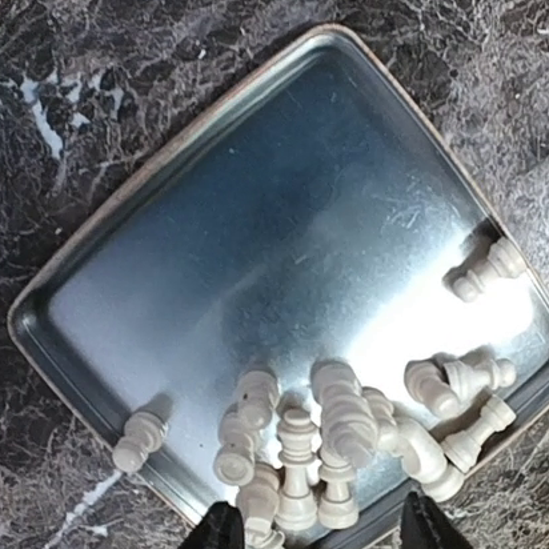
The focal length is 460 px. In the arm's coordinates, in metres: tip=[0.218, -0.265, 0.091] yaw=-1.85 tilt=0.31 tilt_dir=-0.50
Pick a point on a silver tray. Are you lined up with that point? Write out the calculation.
Silver tray: pixel (232, 211)
Going straight down, the gripper lands at: (307, 403)
Offset right in the picture ≈ -0.024 m
Offset up in the picture ≈ 0.070 m
Picture right, in the arm's axes = (cos(yaw), sin(yaw)) = (cos(-1.85), sin(-1.85)) = (-0.276, -0.961)
Picture up, in the arm's axes = (-sin(yaw), cos(yaw)) = (0.961, -0.276)
Move = offset right × picture right + offset up × picture up = -0.024 × (-0.276, -0.961) + 0.070 × (0.961, -0.276) = (0.074, 0.004) m
Goal = tip + move = (0.218, -0.265) + (0.074, 0.004) = (0.292, -0.261) m
Length of the move = √(0.074² + 0.004²) = 0.074 m
Lined up (within 0.02 m)? 0.074 ≥ 0.02, so no
